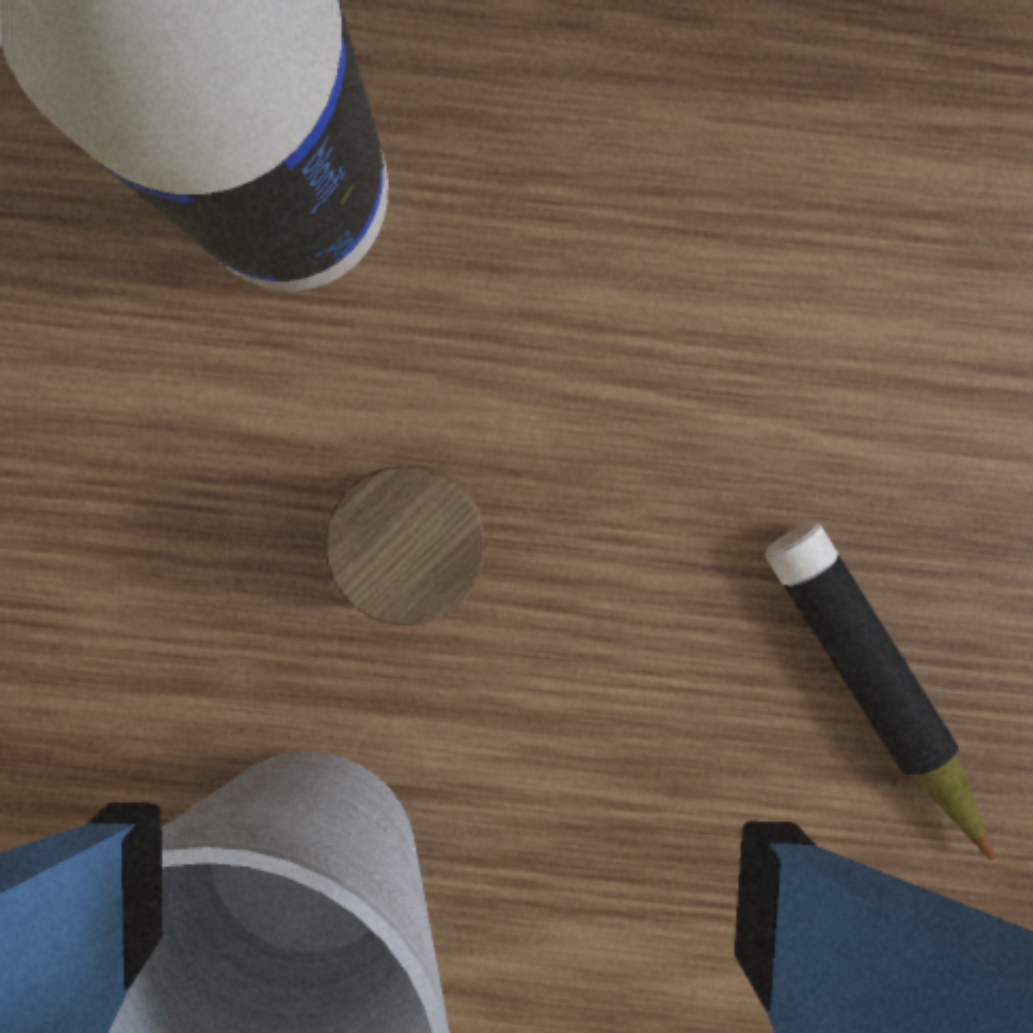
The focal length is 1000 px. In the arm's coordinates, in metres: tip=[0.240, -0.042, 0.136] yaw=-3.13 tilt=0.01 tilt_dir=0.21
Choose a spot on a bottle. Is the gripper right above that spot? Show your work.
Bottle: at (216, 120)
Spot straight below the gripper: (461, 664)
Offset right in the image ~ -0.041 m
Offset up in the image ~ 0.110 m
Image right, in the arm's axes = (cos(yaw), sin(yaw)) = (cos(-3.13), sin(-3.13)) = (-1.000, -0.012)
Image up, in the arm's axes = (-sin(yaw), cos(yaw)) = (0.012, -1.000)
Move = offset right * image right + offset up * image up = -0.041 * (-1.000, -0.012) + 0.110 * (0.012, -1.000) = (0.042, -0.110) m
New position = tip + move = (0.240, -0.042) + (0.042, -0.110) = (0.282, -0.152) m
Distance to move = sqrt(0.042**2 + (-0.110)**2) = 0.118 m
Lined up (within 0.02 m)? 0.118 >= 0.02, so no
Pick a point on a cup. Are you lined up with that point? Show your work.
Cup: at (276, 1006)
Spot straight below the gripper: (461, 664)
Offset right in the image ~ -0.048 m
Offset up in the image ~ -0.092 m
Image right, in the arm's axes = (cos(yaw), sin(yaw)) = (cos(-3.13), sin(-3.13)) = (-1.000, -0.012)
Image up, in the arm's axes = (-sin(yaw), cos(yaw)) = (0.012, -1.000)
Move = offset right * image right + offset up * image up = -0.048 * (-1.000, -0.012) + (-0.092) * (0.012, -1.000) = (0.047, 0.093) m
New position = tip + move = (0.240, -0.042) + (0.047, 0.093) = (0.287, 0.051) m
Distance to move = sqrt(0.047**2 + 0.093**2) = 0.104 m
Lined up (within 0.02 m)? 0.104 >= 0.02, so no
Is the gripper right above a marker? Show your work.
Marker: at (876, 673)
Spot straight below the gripper: (461, 664)
Offset right in the image ~ 0.114 m
Offset up in the image ~ 0.005 m
Image right, in the arm's axes = (cos(yaw), sin(yaw)) = (cos(-3.13), sin(-3.13)) = (-1.000, -0.012)
Image up, in the arm's axes = (-sin(yaw), cos(yaw)) = (0.012, -1.000)
Move = offset right * image right + offset up * image up = 0.114 * (-1.000, -0.012) + 0.005 * (0.012, -1.000) = (-0.114, -0.006) m
New position = tip + move = (0.240, -0.042) + (-0.114, -0.006) = (0.126, -0.048) m
Distance to move = sqrt((-0.114)**2 + (-0.006)**2) = 0.114 m
Lined up (within 0.02 m)? 0.114 >= 0.02, so no
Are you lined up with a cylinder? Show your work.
Cylinder: at (406, 545)
Spot straight below the gripper: (461, 664)
Offset right in the image ~ -0.014 m
Offset up in the image ~ 0.038 m
Image right, in the arm's axes = (cos(yaw), sin(yaw)) = (cos(-3.13), sin(-3.13)) = (-1.000, -0.012)
Image up, in the arm's axes = (-sin(yaw), cos(yaw)) = (0.012, -1.000)
Move = offset right * image right + offset up * image up = -0.014 * (-1.000, -0.012) + 0.038 * (0.012, -1.000) = (0.014, -0.038) m
New position = tip + move = (0.240, -0.042) + (0.014, -0.038) = (0.254, -0.080) m
Distance to move = sqrt(0.014**2 + (-0.038)**2) = 0.040 m
Lined up (within 0.02 m)? 0.040 >= 0.02, so no
